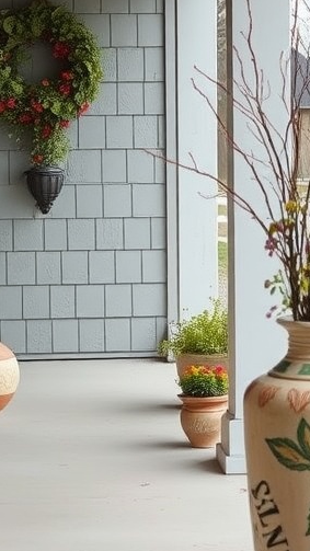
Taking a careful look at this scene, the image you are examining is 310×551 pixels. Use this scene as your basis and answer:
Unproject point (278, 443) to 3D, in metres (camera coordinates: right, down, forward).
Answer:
(0.27, 0.37, 2.97)

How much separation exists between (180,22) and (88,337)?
2127 mm

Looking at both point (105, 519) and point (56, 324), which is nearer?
point (105, 519)

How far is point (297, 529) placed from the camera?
2.96 metres

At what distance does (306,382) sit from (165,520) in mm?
1888

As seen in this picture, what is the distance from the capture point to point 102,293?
28.7ft

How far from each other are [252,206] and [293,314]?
7.75 ft

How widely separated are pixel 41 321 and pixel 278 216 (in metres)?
3.48

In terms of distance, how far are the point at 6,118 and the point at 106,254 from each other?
1104mm

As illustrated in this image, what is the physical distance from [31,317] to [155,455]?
3000 mm

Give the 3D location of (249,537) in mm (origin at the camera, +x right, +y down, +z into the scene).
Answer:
(318, 884, 4525)

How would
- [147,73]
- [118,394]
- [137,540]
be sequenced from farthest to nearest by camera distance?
1. [147,73]
2. [118,394]
3. [137,540]

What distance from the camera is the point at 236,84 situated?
5378 mm

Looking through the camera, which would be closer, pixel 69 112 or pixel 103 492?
pixel 103 492

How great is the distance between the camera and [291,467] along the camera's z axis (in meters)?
2.96

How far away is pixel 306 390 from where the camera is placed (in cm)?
298

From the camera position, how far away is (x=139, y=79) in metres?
8.70

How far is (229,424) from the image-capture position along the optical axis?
559 centimetres

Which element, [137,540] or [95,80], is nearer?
[137,540]

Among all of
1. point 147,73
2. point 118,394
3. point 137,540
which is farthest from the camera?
point 147,73

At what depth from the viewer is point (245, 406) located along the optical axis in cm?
312

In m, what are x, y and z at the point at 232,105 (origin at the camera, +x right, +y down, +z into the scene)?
(0.31, -0.68, 5.34)

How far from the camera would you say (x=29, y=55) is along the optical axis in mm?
8469
